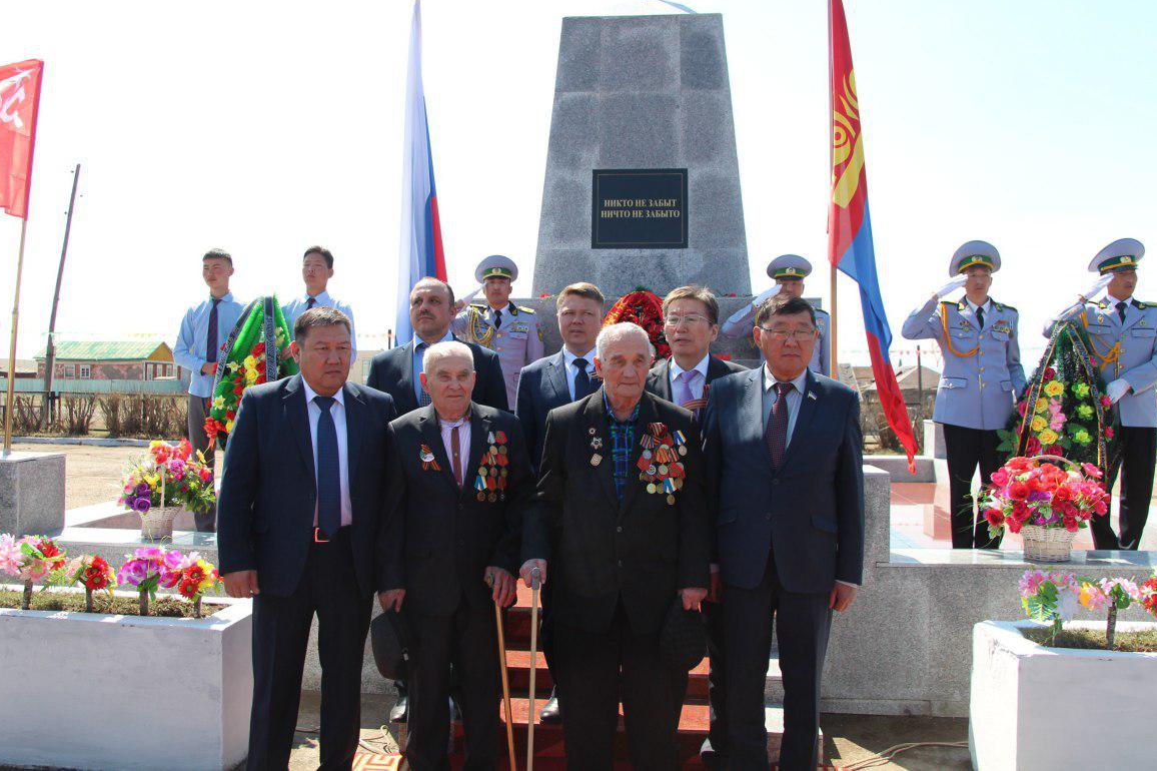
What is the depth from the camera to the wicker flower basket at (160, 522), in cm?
446.5
